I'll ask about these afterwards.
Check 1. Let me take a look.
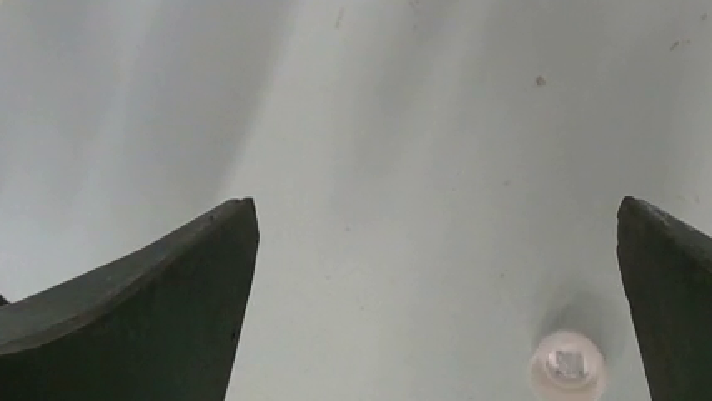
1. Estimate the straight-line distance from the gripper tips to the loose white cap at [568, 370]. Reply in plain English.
Roughly 160 millimeters.
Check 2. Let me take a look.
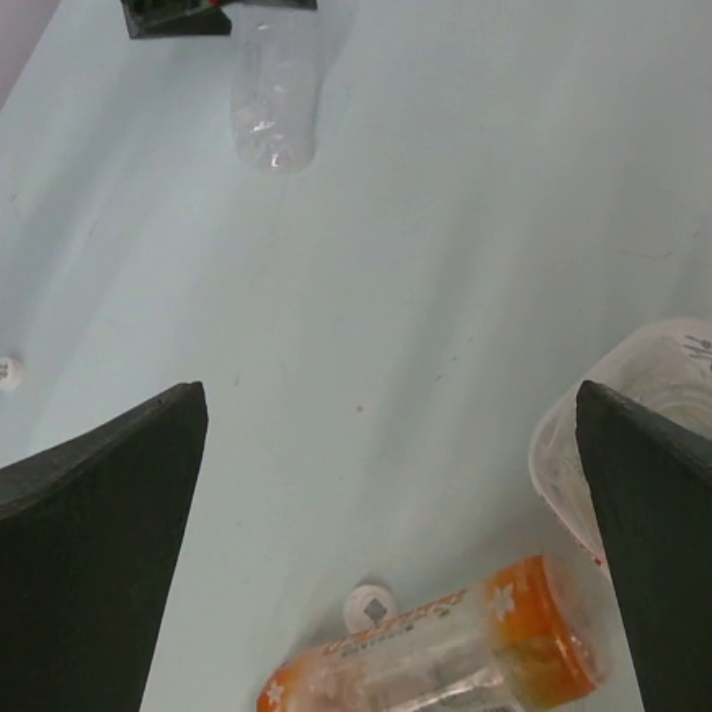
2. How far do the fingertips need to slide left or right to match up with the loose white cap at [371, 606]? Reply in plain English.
Around 12 millimeters left.
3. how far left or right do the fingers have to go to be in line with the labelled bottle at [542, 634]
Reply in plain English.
Around 67 millimeters right.
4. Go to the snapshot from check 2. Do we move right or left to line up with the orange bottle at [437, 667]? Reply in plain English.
I'd say right.
